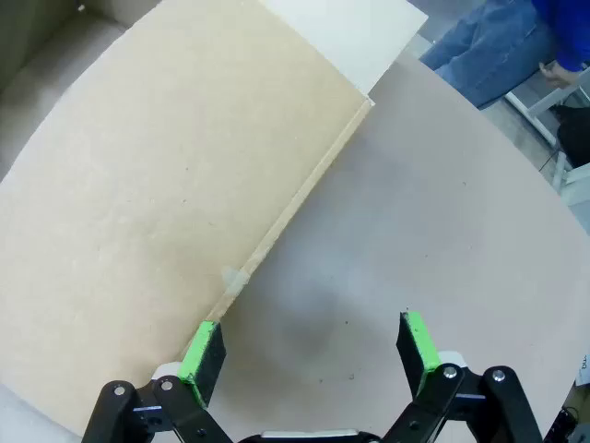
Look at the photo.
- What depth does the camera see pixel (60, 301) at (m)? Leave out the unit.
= 0.120
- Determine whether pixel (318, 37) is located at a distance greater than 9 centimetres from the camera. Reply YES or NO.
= YES
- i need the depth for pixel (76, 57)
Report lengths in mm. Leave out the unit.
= 268
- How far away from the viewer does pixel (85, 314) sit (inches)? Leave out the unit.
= 4.9
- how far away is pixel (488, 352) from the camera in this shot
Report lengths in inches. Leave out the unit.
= 10.7
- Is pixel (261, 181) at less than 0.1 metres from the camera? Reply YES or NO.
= NO
